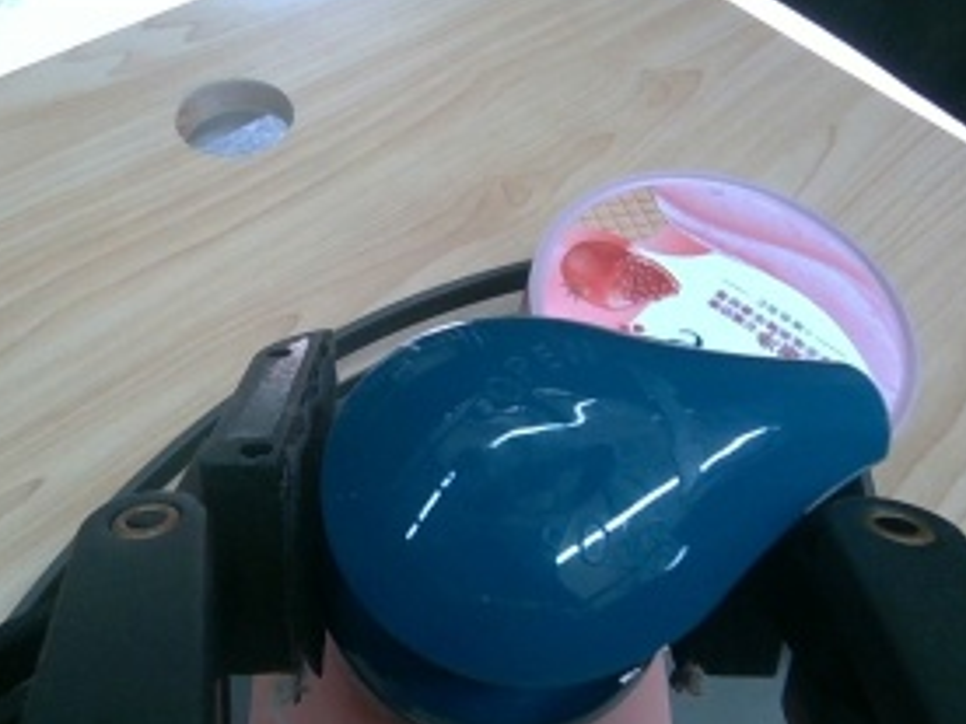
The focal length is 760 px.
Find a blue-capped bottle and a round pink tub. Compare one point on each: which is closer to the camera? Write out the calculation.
Blue-capped bottle: at (575, 491), depth ≈ 7.3 cm
Round pink tub: at (785, 281), depth ≈ 19.4 cm
Depths: 7.3 < 19.4
Closer to the camera: blue-capped bottle
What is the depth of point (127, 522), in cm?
7.3
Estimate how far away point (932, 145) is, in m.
0.337
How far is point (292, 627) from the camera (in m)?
0.078
